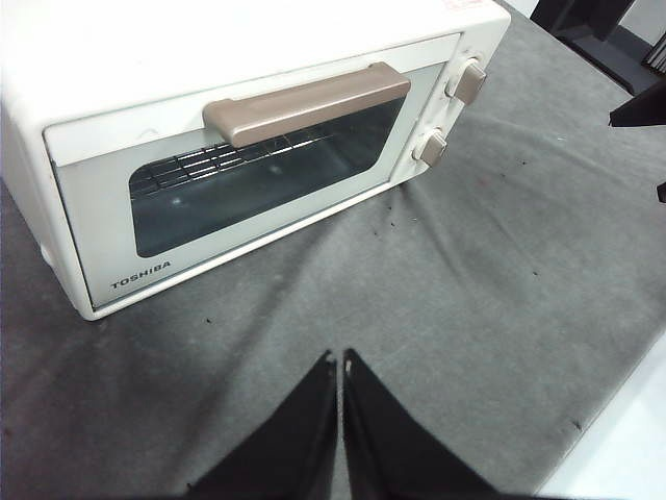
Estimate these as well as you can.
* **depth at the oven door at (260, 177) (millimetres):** 456
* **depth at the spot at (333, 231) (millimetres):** 473
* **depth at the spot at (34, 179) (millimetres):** 222
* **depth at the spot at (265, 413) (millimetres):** 351
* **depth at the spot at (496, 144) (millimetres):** 644
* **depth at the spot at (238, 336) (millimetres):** 380
